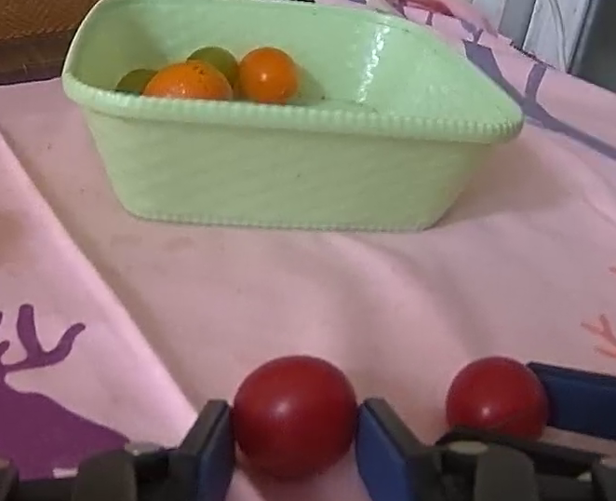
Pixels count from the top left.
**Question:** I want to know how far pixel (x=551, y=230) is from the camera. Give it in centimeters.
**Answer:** 29.2cm.

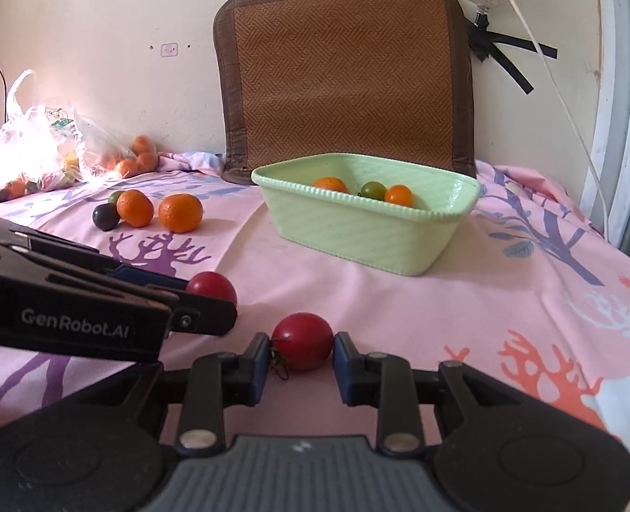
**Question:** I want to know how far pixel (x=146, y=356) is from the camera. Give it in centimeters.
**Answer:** 9.7cm.

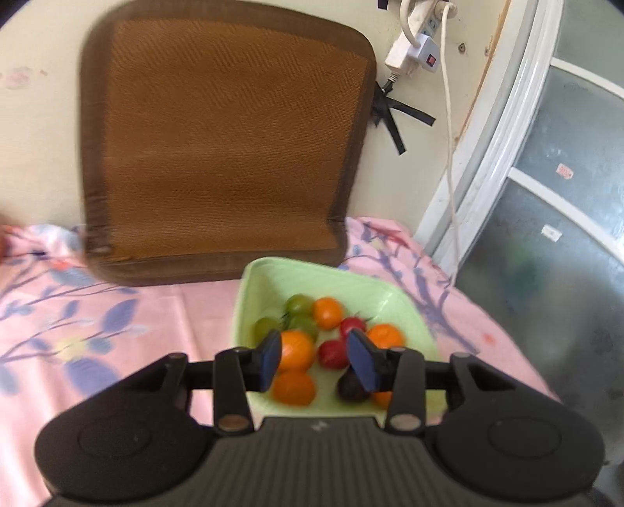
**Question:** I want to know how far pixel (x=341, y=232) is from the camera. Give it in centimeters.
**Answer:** 46.3cm.

